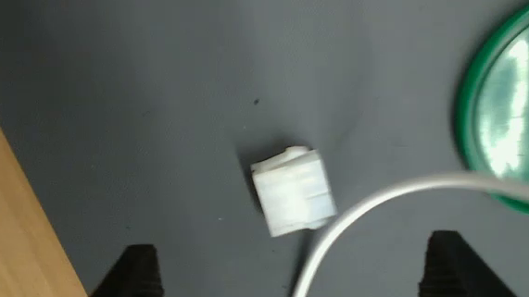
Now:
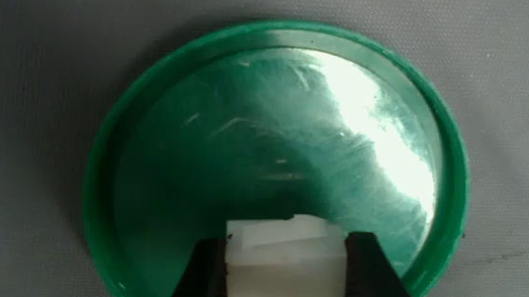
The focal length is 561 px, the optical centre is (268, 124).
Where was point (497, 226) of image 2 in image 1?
out of view
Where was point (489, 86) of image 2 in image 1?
out of view
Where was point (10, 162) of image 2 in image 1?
[450, 20]
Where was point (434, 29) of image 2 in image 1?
out of view
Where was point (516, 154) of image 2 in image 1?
out of view
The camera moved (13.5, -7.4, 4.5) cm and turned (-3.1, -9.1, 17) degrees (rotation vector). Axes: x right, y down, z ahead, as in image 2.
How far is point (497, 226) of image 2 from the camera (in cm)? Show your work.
Same point in image 1: out of view, so can't triangulate
Depth ≈ 14.4 cm
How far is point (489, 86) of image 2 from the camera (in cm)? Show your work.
Same point in image 1: out of view, so can't triangulate
Depth ≈ 13.1 cm
